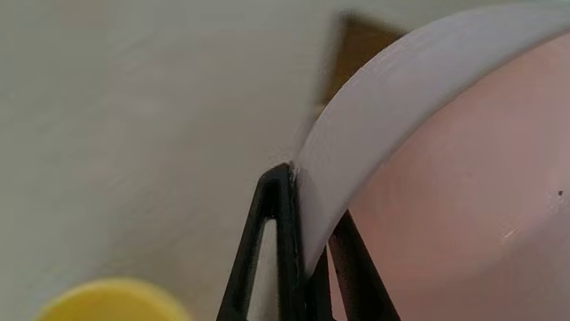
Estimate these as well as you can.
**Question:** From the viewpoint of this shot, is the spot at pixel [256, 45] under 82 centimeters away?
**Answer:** yes

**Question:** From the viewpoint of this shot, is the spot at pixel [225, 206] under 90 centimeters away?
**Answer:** yes

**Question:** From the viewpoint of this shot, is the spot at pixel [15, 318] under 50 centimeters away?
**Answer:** yes

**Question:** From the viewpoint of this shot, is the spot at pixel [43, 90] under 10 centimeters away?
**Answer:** no

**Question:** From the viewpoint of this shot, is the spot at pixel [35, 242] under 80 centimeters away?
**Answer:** yes

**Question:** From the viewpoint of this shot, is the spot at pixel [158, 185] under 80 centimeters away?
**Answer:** yes

